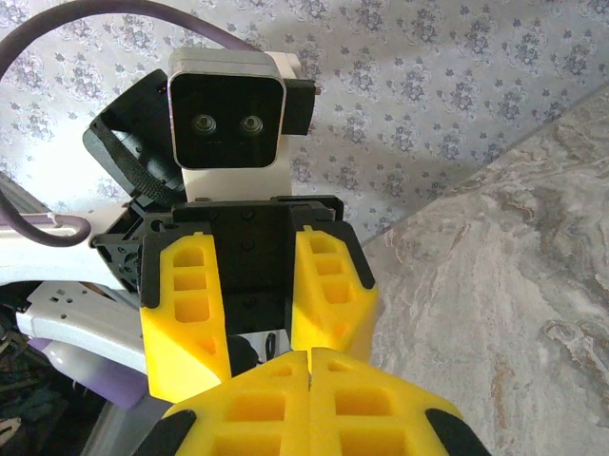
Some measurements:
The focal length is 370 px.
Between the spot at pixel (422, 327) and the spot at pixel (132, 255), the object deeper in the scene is the spot at pixel (422, 327).
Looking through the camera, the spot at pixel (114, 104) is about 20.2 centimeters away.
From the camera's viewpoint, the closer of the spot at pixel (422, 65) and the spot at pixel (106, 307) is the spot at pixel (106, 307).
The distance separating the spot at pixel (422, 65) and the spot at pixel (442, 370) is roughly 45.7 centimeters.
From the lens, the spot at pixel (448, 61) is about 58.7 centimeters away.
